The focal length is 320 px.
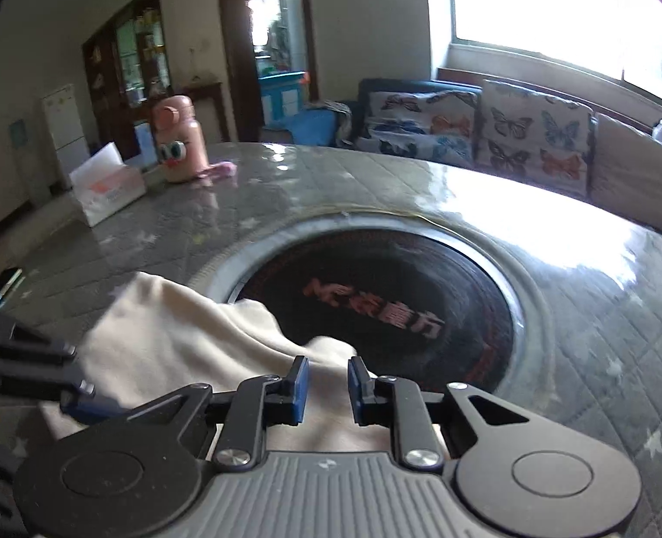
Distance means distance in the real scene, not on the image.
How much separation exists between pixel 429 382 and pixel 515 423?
130 mm

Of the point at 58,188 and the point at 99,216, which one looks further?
the point at 58,188

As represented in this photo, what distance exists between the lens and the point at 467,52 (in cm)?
178.5

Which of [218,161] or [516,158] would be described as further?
[516,158]

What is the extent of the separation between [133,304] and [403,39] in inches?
78.35

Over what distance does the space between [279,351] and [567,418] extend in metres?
0.191

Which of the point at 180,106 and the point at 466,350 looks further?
the point at 180,106

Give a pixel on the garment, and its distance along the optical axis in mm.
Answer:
(176,328), 204 mm

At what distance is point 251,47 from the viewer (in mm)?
2229

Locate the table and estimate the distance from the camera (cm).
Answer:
(587, 341), 19.2 cm

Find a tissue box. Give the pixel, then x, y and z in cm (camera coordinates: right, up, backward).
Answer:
(107,188), at (-35.5, 13.4, -41.3)

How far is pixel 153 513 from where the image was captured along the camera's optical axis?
0.115 feet

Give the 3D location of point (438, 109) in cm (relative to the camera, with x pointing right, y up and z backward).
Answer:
(54.7, 82.3, -144.7)

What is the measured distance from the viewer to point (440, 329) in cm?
22.1

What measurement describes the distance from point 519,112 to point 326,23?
1.318 meters

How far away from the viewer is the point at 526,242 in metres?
0.303

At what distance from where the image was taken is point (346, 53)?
1.728 meters

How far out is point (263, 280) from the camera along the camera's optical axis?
278mm

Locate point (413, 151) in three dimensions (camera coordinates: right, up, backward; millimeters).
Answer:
(392, 565, -1435)

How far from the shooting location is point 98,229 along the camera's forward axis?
400 mm

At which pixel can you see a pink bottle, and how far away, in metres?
(180, 142), 0.459 metres
